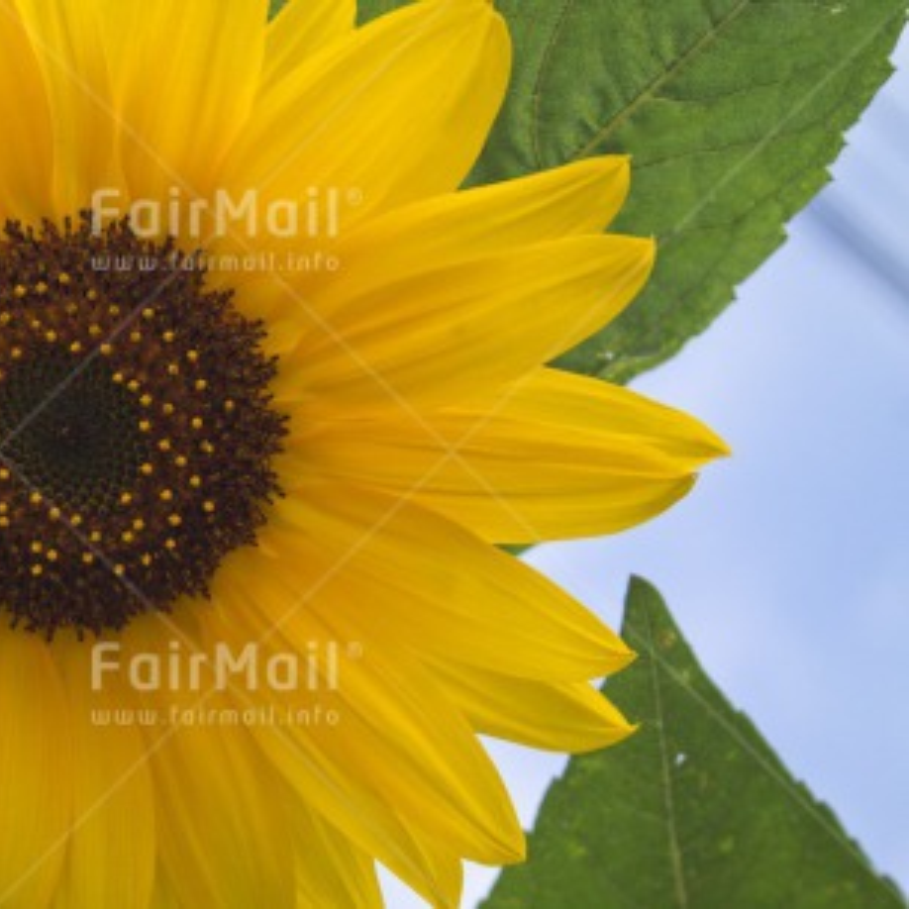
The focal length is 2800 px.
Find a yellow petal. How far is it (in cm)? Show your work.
Location: (518, 461)
Edges: (289, 458), (714, 455)
Span in pixels = sqrt((714 - 289)**2 + (458 - 455)**2) = 425 px
Physical span ~ 6.8 cm
Distance = focal length * physical span / span in pixels = 2800 * 6.8 / 425 = 44.8 cm
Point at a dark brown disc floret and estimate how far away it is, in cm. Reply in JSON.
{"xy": [72, 426], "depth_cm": 48.3}
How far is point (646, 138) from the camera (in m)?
0.484
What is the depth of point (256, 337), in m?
0.474
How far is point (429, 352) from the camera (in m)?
0.450
